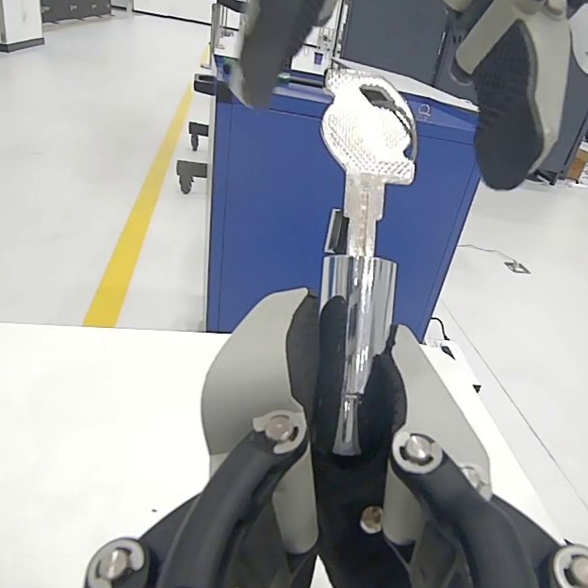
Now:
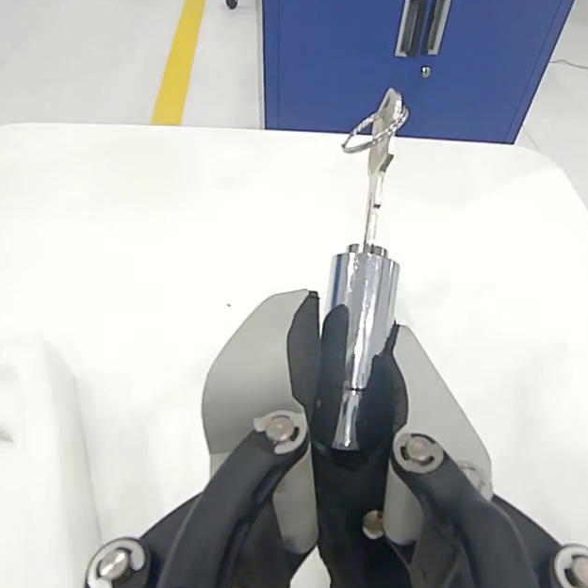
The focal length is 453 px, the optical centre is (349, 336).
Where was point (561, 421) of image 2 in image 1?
out of view
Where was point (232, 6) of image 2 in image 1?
[185, 191]
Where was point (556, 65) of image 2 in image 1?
[464, 248]
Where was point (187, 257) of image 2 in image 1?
[117, 462]
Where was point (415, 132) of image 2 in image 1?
hidden
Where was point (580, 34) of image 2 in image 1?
[483, 223]
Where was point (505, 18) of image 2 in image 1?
[414, 226]
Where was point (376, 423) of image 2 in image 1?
moved
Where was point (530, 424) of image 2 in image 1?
out of view
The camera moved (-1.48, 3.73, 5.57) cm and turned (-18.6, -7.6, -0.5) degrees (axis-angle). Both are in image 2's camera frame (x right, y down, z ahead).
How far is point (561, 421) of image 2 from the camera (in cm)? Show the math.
In image 1: out of view, so can't triangulate
Depth by eye ≈ 29.9 cm
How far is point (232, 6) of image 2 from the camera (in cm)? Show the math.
In image 1: (185, 191)
Lens distortion: too large to triangulate
Depth by eye ≈ 211.3 cm
